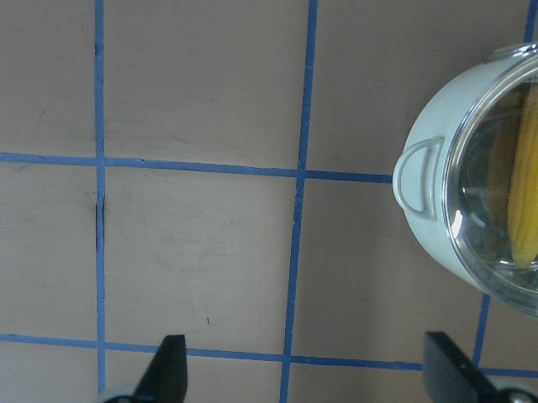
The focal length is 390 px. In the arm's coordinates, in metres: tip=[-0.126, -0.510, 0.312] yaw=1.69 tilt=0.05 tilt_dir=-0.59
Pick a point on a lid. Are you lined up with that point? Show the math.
Lid: pixel (490, 175)
Spot straight below the gripper: (290, 213)
Offset right in the image ≈ 0.218 m
Offset up in the image ≈ 0.045 m
Image right, in the arm's axes = (cos(yaw), sin(yaw)) = (cos(1.69), sin(1.69)) = (-0.119, 0.993)
Image up, in the arm's axes = (-sin(yaw), cos(yaw)) = (-0.993, -0.119)
Move = offset right · image right + offset up · image up = 0.218 · (-0.119, 0.993) + 0.045 · (-0.993, -0.119) = (-0.071, 0.211) m
Target = tip + move = (-0.126, -0.510) + (-0.071, 0.211) = (-0.197, -0.299) m
Length of the move = √((-0.071)² + 0.211²) = 0.223 m
Lined up (within 0.02 m)? 0.223 ≥ 0.02, so no
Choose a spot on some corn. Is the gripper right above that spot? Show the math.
Corn: pixel (524, 186)
Spot straight below the gripper: (290, 213)
Offset right in the image ≈ 0.227 m
Offset up in the image ≈ 0.037 m
Image right, in the arm's axes = (cos(yaw), sin(yaw)) = (cos(1.69), sin(1.69)) = (-0.119, 0.993)
Image up, in the arm's axes = (-sin(yaw), cos(yaw)) = (-0.993, -0.119)
Move = offset right · image right + offset up · image up = 0.227 · (-0.119, 0.993) + 0.037 · (-0.993, -0.119) = (-0.064, 0.221) m
Target = tip + move = (-0.126, -0.510) + (-0.064, 0.221) = (-0.190, -0.289) m
Length of the move = √((-0.064)² + 0.221²) = 0.230 m
Lined up (within 0.02 m)? 0.230 ≥ 0.02, so no
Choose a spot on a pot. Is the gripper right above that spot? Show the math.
Pot: pixel (455, 150)
Spot straight below the gripper: (290, 213)
Offset right in the image ≈ 0.133 m
Offset up in the image ≈ 0.075 m
Image right, in the arm's axes = (cos(yaw), sin(yaw)) = (cos(1.69), sin(1.69)) = (-0.119, 0.993)
Image up, in the arm's axes = (-sin(yaw), cos(yaw)) = (-0.993, -0.119)
Move = offset right · image right + offset up · image up = 0.133 · (-0.119, 0.993) + 0.075 · (-0.993, -0.119) = (-0.090, 0.123) m
Target = tip + move = (-0.126, -0.510) + (-0.090, 0.123) = (-0.216, -0.387) m
Length of the move = √((-0.090)² + 0.123²) = 0.152 m
Lined up (within 0.02 m)? 0.152 ≥ 0.02, so no
